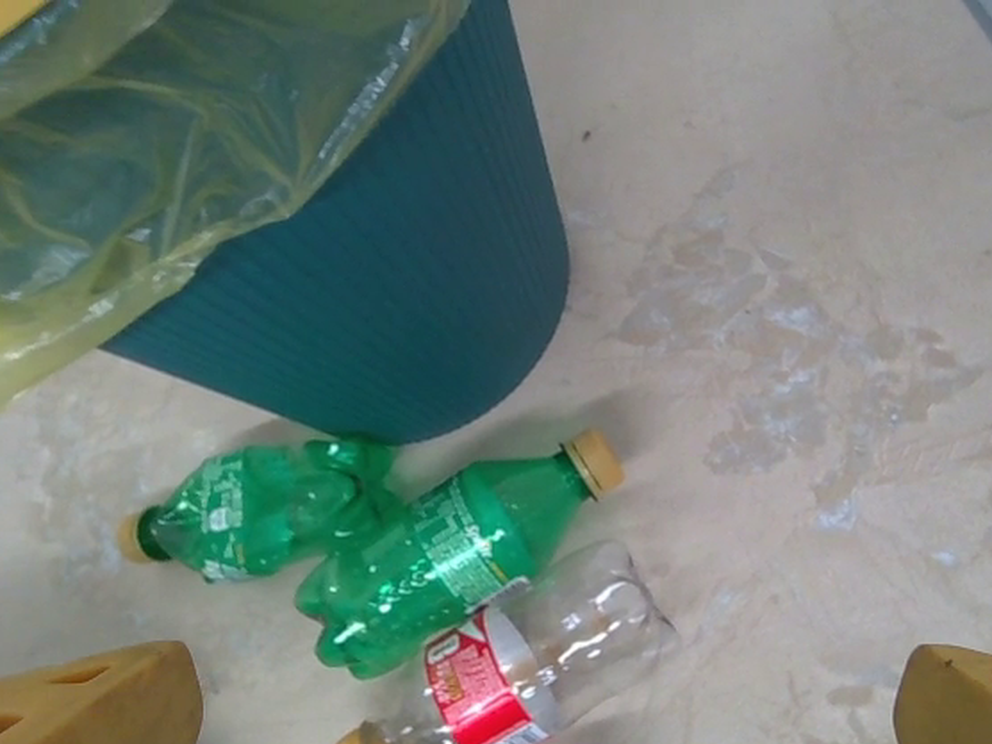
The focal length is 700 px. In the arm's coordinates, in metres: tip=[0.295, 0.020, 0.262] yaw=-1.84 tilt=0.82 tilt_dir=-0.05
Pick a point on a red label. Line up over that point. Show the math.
Red label: at (493, 727)
Going straight down, the gripper lands at: (674, 667)
Gap right in the image ~ -0.069 m
Gap up in the image ~ -0.022 m
Image right, in the arm's axes = (cos(yaw), sin(yaw)) = (cos(-1.84), sin(-1.84)) = (-0.266, -0.964)
Image up, in the arm's axes = (-sin(yaw), cos(yaw)) = (0.964, -0.266)
Move = gap right * image right + gap up * image up = -0.069 * (-0.266, -0.964) + (-0.022) * (0.964, -0.266) = (-0.003, 0.072) m
Target = tip + move = (0.295, 0.020) + (-0.003, 0.072) = (0.292, 0.092) m
Distance to move = sqrt((-0.003)**2 + 0.072**2) = 0.072 m
Already lined up (within 0.02 m)? 0.072 >= 0.02, so no
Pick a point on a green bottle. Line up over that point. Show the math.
Green bottle: at (477, 536)
Going straight down, the gripper lands at: (674, 667)
Gap right in the image ~ -0.076 m
Gap up in the image ~ 0.054 m
Image right, in the arm's axes = (cos(yaw), sin(yaw)) = (cos(-1.84), sin(-1.84)) = (-0.266, -0.964)
Image up, in the arm's axes = (-sin(yaw), cos(yaw)) = (0.964, -0.266)
Move = gap right * image right + gap up * image up = -0.076 * (-0.266, -0.964) + 0.054 * (0.964, -0.266) = (0.072, 0.059) m
Target = tip + move = (0.295, 0.020) + (0.072, 0.059) = (0.367, 0.079) m
Distance to move = sqrt(0.072**2 + 0.059**2) = 0.093 m
Already lined up (within 0.02 m)? 0.093 >= 0.02, so no
